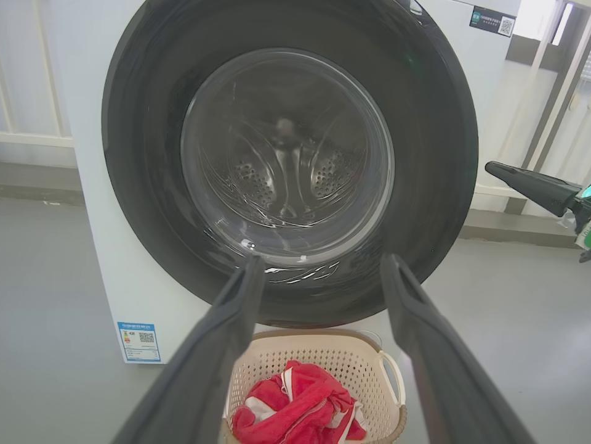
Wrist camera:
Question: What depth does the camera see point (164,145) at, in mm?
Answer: ~420 millimetres

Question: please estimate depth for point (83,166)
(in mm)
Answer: ~438 millimetres

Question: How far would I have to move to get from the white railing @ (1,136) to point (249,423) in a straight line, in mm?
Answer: ~1380 millimetres

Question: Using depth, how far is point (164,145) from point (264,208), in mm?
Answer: ~188 millimetres

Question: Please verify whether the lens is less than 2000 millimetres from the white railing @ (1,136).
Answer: yes

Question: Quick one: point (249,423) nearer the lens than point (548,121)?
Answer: yes

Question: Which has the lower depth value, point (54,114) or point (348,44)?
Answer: point (348,44)

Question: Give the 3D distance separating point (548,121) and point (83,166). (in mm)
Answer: ~1750 millimetres

